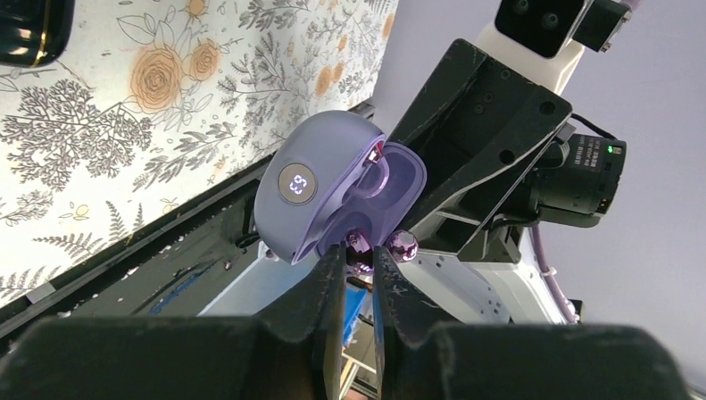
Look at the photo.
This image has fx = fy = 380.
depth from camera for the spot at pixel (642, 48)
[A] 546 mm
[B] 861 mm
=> [A] 546 mm
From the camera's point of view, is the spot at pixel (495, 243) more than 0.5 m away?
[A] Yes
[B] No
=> [B] No
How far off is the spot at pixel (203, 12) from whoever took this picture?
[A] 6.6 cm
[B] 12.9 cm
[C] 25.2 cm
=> [C] 25.2 cm
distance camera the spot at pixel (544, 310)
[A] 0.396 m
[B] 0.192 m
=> [A] 0.396 m
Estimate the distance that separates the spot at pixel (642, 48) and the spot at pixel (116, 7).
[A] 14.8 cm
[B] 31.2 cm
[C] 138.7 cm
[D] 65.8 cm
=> [D] 65.8 cm
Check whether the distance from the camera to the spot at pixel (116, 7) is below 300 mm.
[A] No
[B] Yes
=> [B] Yes
